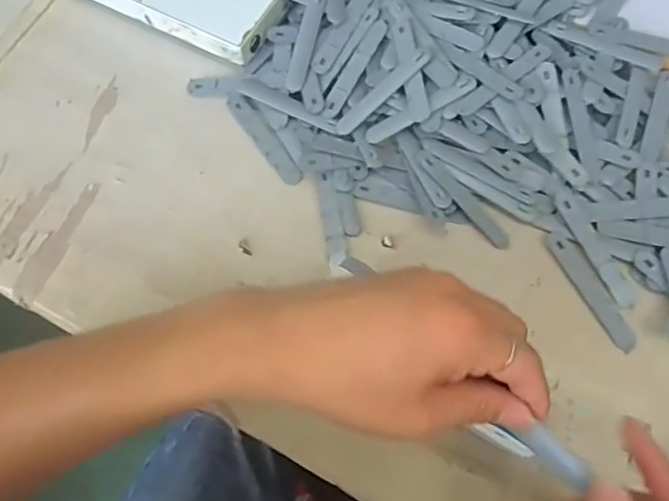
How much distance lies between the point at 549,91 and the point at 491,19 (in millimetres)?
78

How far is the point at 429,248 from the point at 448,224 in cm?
2.4

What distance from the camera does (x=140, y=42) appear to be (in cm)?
47.6

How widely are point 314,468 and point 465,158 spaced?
24.5 cm

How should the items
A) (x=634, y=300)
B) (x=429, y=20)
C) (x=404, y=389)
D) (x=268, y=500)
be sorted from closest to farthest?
(x=404, y=389), (x=634, y=300), (x=429, y=20), (x=268, y=500)

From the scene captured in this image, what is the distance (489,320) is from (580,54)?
0.981ft

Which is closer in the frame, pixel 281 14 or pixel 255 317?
pixel 255 317

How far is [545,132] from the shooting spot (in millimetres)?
408

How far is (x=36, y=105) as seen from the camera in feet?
1.509

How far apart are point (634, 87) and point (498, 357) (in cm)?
30.4

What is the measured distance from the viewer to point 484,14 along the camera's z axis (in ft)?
1.439

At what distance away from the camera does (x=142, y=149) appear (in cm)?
45.4

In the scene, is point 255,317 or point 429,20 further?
point 429,20

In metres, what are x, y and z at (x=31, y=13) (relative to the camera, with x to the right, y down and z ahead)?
(-0.268, -0.212, 0.496)

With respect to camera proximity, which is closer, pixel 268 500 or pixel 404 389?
pixel 404 389

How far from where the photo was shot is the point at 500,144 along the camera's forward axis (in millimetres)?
423

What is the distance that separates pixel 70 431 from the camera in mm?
248

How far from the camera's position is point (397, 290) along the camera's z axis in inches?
9.82

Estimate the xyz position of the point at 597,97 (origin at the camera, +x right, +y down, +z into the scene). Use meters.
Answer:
(0.208, -0.121, 0.421)

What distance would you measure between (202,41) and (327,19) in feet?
0.345

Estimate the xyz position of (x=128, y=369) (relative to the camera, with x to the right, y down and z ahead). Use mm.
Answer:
(-89, 52, 249)

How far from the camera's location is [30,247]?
0.426m

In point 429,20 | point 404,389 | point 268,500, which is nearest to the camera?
point 404,389
